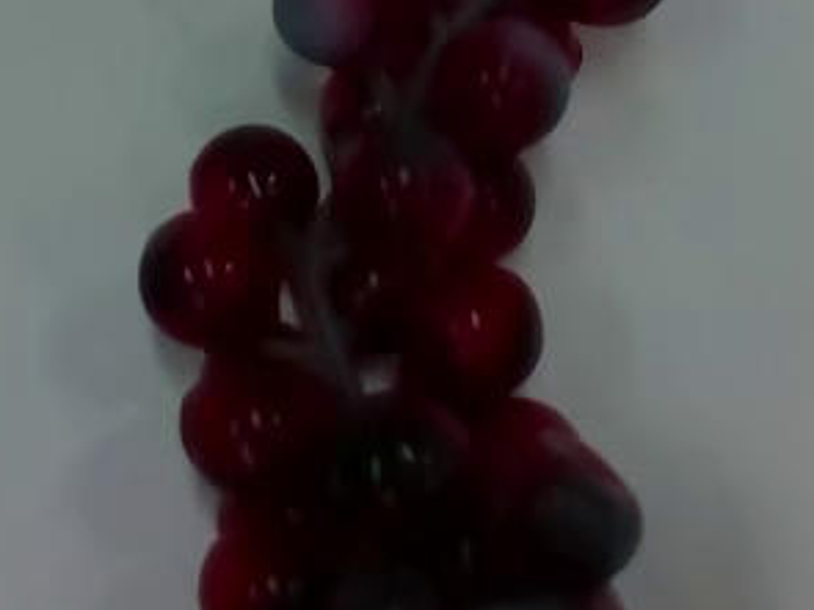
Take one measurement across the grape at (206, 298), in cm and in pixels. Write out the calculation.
Actual size ~ 1.5 cm
Opposite edges: (196, 343), (225, 225)
Size in the image = sqrt((225 - 196)**2 + (343 - 225)**2) = 122 px
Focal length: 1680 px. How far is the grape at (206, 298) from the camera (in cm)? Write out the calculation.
Depth = focal length * actual size / size in the image = 1680 * 1.5 / 122 = 20.7 cm
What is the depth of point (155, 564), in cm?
21.7
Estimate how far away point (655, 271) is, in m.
0.229
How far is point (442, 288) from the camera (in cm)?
19.9
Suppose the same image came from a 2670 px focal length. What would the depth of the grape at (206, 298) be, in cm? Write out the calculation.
Depth = focal length * actual size / size in the image = 2670 * 1.5 / 122 = 32.8 cm
